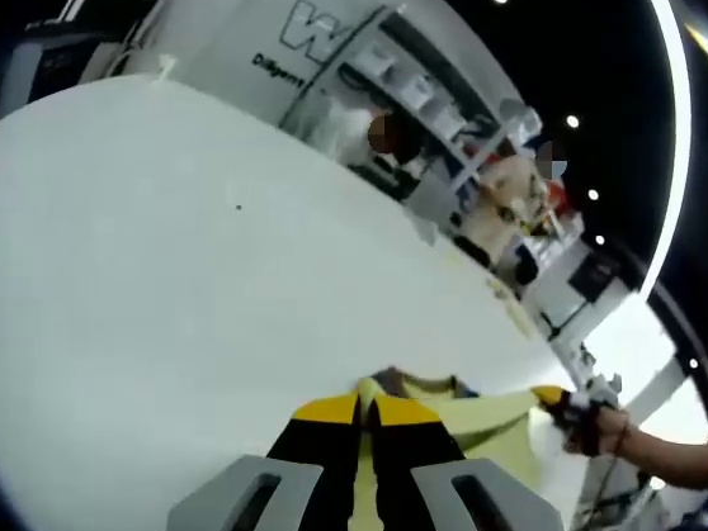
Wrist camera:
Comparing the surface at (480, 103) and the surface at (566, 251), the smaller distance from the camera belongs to the surface at (480, 103).
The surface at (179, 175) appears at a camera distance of 28.4 centimetres.
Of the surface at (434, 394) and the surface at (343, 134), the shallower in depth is the surface at (434, 394).
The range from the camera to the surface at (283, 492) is 4.5 centimetres.
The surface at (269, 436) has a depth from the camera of 14.7 centimetres.
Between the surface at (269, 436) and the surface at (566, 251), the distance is 557.5 centimetres.
